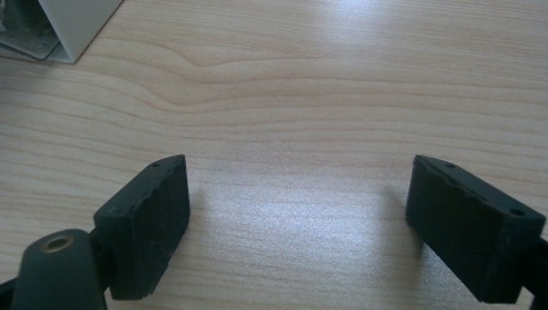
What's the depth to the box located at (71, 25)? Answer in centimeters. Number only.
13.4
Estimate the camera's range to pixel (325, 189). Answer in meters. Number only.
0.110
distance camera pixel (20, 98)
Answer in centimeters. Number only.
13.1
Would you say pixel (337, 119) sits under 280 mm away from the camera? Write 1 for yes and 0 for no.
1
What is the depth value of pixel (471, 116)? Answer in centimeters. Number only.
12.6
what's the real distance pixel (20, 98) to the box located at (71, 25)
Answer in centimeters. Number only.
4.2
